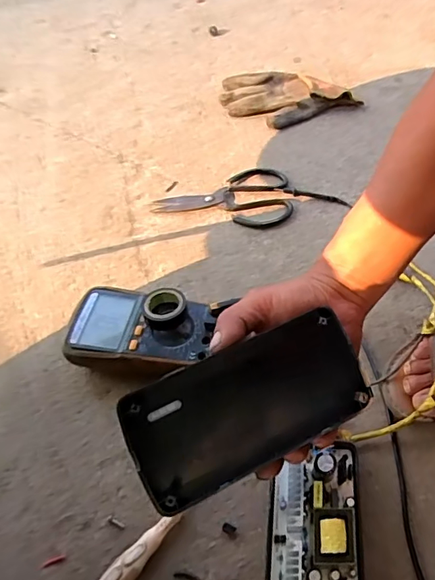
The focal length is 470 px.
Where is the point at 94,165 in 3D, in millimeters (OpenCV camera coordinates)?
(-176, -197, 788)

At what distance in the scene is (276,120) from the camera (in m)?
0.812

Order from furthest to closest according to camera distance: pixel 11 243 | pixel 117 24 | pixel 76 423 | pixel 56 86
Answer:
pixel 117 24, pixel 56 86, pixel 11 243, pixel 76 423

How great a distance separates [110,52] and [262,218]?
0.519 meters

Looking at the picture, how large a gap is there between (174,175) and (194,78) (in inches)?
10.82

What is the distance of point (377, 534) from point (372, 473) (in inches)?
2.19

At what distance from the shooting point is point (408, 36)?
3.133 feet

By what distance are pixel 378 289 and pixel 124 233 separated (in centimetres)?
41.6

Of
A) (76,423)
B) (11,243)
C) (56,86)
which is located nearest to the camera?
(76,423)

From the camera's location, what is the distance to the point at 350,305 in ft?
1.283

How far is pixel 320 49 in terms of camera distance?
37.38 inches

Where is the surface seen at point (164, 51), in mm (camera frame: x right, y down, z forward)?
(-91, -483, 974)

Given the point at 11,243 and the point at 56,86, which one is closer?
the point at 11,243

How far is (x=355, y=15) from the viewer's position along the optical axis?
3.357 ft

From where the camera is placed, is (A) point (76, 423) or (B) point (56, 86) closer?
(A) point (76, 423)

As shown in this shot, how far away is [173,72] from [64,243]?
0.441 meters

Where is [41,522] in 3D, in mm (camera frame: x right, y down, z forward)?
(-152, 215, 497)

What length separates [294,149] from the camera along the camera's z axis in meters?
0.780

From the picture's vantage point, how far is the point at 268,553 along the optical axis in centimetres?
44.3

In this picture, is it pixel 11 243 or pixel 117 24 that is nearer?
pixel 11 243

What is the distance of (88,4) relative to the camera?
1065 millimetres

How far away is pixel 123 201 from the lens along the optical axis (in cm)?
74.7

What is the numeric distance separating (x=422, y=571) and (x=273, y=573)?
0.138 metres
